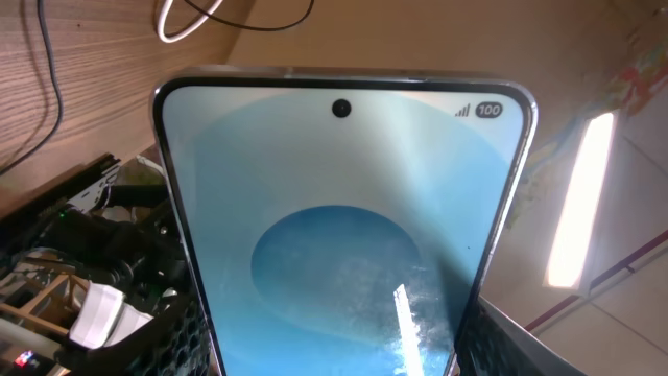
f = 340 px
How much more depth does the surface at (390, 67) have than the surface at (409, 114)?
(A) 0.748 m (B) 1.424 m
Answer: A
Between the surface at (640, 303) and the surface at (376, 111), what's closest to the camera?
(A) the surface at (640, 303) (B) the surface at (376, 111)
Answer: B
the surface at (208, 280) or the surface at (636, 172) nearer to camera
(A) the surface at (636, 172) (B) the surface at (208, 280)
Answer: B
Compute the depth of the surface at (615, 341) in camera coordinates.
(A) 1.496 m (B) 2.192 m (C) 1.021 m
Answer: B
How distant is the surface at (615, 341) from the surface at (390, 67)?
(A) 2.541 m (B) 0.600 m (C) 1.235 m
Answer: A
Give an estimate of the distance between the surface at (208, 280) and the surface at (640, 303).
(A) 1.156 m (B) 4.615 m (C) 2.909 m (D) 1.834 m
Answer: C
